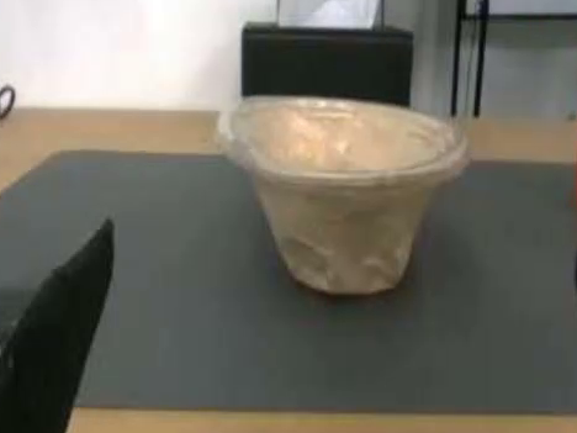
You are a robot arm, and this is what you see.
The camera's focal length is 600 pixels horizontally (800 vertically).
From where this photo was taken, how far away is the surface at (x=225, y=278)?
Estimated at 37.4 cm.
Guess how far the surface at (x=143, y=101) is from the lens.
Looks like 83.1 cm.
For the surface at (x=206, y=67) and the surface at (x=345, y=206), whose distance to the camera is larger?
The surface at (x=206, y=67) is further away.
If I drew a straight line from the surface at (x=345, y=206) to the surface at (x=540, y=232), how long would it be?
Best guess: 21.9 cm.
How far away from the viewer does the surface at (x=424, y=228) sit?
Around 44.7 cm.
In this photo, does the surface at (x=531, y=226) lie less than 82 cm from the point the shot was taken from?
Yes
